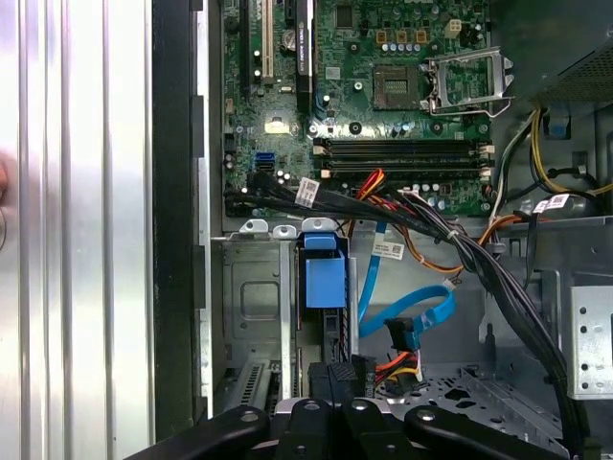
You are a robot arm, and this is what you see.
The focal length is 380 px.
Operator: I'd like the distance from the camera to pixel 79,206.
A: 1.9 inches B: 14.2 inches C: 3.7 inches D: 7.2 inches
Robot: B: 14.2 inches
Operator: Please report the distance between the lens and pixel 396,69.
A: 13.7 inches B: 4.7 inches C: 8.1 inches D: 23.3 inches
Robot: A: 13.7 inches
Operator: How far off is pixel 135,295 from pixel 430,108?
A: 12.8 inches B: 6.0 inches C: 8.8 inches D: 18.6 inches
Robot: A: 12.8 inches
